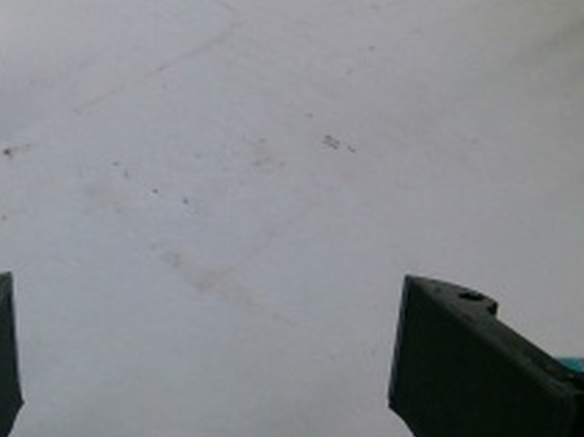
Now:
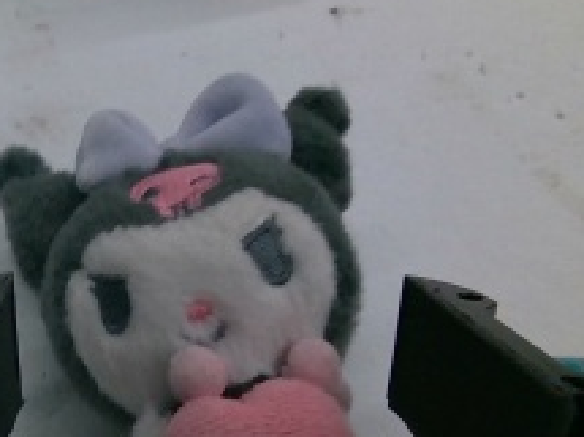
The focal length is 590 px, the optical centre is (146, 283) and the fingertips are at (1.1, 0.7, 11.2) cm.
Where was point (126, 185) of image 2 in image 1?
out of view
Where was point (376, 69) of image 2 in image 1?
[39, 197]
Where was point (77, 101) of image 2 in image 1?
out of view
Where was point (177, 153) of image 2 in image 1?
out of view
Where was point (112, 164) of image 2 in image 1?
out of view
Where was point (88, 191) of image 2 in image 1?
out of view
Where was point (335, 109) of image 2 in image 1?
out of view
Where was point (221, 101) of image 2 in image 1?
out of view
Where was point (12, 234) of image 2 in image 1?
out of view
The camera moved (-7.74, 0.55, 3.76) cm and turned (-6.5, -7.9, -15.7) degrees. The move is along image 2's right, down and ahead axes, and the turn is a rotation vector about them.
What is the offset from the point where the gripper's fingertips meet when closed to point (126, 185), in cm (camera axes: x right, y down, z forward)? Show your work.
Match in image 1: out of view, so can't triangulate
Estimated depth ≈ 11.1 cm
Right of the camera = (x − centre x) × depth ÷ focal length = (126 − 146) × 11.1 ÷ 590 = -0.4 cm
Down from the camera = (y − centre y) × depth ÷ focal length = (185 − 283) × 11.1 ÷ 590 = -1.8 cm
From the fingertips = (right, down, depth) − fingertips = (-0.4, -1.8, 11.1) − (1.1, 0.7, 11.2) = (-1.5, -2.5, -0.1) cm
Between the fingers? no
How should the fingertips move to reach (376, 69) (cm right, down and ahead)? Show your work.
Match in image 1: (39, 197)
Lens distortion: small
With the camera's turn undone = (39, 197) rotated by (6.5, 7.9, 15.7) degrees = (156, 114)
Parallax in x = 156 − 376 = -220 px
Pixels from centre = 156 − 146 = 10 px
Depth = (focal length × move right − pixels from centre × move ahead) ÷ parallax = (590 × (-7.74) − 10 × 3.76) ÷ (-220) = (-4566.6 − 37.6) ÷ (-220) = -4604.2 ÷ (-220) = 20.9 cm
Right of the camera = (x − centre x) × depth ÷ focal length = (376 − 146) × 20.9 ÷ 590 = 8.1 cm
Down from the camera = (y − centre y) × depth ÷ focal length = (69 − 283) × 20.9 ÷ 590 = -7.6 cm
From the fingertips = (right, down, depth) − fingertips = (8.1, -7.6, 20.9) − (1.1, 0.7, 11.2) = (7.0, -8.3, 9.7) cm
Between the fingers? no
